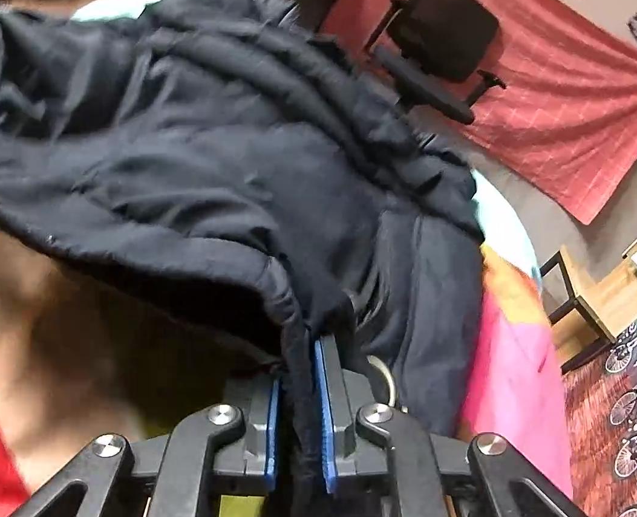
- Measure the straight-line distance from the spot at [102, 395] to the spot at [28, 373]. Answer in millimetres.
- 40 millimetres
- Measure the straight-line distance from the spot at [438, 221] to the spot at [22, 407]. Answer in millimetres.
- 347 millimetres
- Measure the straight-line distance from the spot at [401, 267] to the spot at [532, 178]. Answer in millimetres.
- 1856 millimetres
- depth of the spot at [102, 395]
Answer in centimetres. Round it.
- 15 centimetres
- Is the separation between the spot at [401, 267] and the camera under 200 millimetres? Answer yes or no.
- no
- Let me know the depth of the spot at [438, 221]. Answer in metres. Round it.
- 0.34 metres
